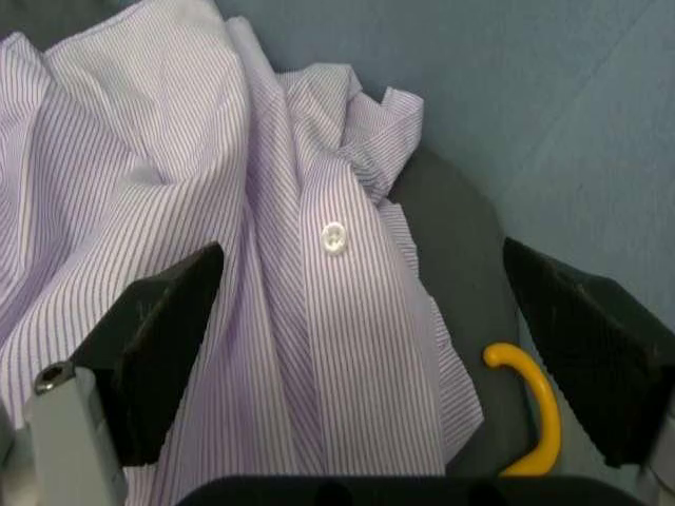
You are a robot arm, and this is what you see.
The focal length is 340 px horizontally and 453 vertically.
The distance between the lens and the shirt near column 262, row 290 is 0.154 m.
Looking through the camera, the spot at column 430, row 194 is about 0.288 m away.
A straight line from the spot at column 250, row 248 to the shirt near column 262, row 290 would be 0.017 m long.
